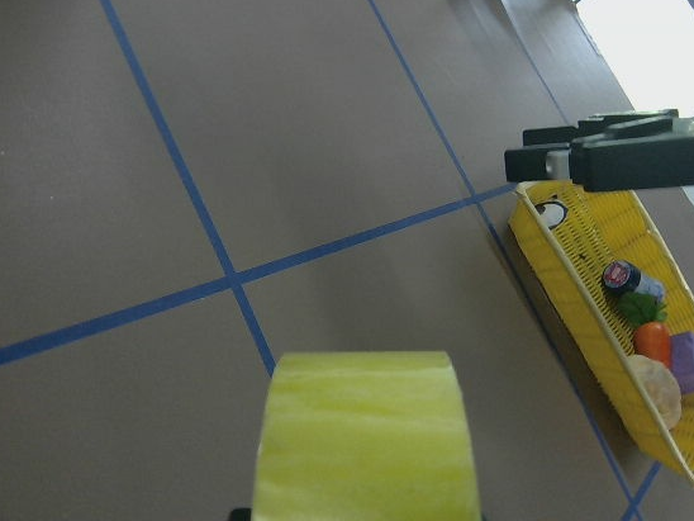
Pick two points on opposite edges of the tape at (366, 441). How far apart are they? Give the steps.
Actual size ~ 4.4 cm
Edge pixels: (261, 436), (469, 436)
Size in pixels = 469 - 261 = 208 px
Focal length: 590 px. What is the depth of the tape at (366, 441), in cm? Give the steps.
Depth = focal length * actual size / size in pixels = 590 * 4.4 / 208 = 12.5 cm
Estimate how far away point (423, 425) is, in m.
0.13
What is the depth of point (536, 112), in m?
0.98
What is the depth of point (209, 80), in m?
0.55
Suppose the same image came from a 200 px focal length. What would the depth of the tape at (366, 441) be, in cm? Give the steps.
Depth = focal length * actual size / size in pixels = 200 * 4.4 / 208 = 4.2 cm
